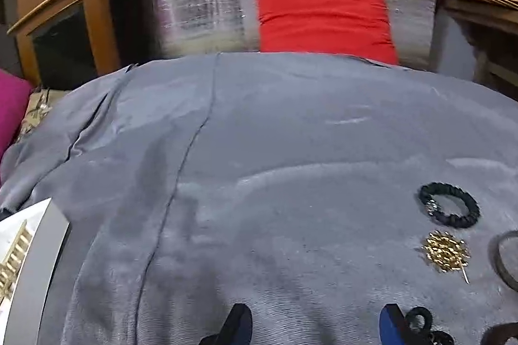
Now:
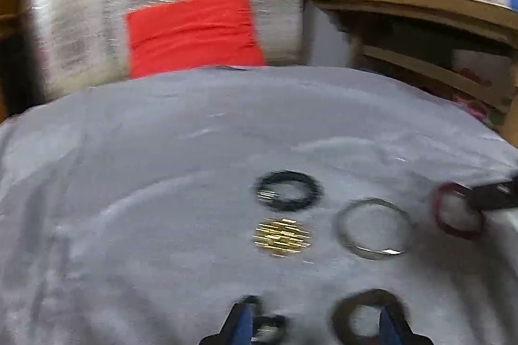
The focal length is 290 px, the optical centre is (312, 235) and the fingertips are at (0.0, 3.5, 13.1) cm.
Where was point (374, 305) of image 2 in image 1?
out of view
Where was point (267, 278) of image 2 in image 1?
[431, 291]
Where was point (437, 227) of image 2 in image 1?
out of view
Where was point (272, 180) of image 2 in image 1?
[435, 191]
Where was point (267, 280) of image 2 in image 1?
[431, 293]
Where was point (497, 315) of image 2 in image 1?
out of view
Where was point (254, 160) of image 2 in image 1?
[413, 165]
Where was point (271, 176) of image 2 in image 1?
[435, 187]
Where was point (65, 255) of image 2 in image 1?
[191, 217]
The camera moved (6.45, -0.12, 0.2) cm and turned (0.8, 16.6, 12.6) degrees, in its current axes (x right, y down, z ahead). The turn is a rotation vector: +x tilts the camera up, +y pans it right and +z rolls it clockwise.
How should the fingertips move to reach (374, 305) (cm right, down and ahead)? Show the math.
Same point in image 1: out of view, so can't triangulate
Estimated depth ≈ 18.9 cm
Right of the camera ≈ 4.2 cm
Down from the camera ≈ 4.8 cm
From the fingertips = (right, down, depth) − fingertips = (4.2, 4.8, 18.9) − (0.0, 3.5, 13.1) = (4.2, 1.3, 5.8) cm
Would closing now pinch that exact spot? no
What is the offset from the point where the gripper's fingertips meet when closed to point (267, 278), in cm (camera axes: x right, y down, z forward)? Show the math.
Same point in image 1: (431, 291)
Lens distortion: too large to triangulate
Estimated depth ≈ 20.2 cm
Right of the camera = (x − centre x) × depth ÷ focal length = (267 − 312) × 20.2 ÷ 290 = -3.1 cm
Down from the camera = (y − centre y) × depth ÷ focal length = (278 − 235) × 20.2 ÷ 290 = 3.0 cm
From the fingertips = (right, down, depth) − fingertips = (-3.1, 3.0, 20.2) − (0.0, 3.5, 13.1) = (-3.1, -0.5, 7.1) cm
Would closing now pinch that exact spot? no
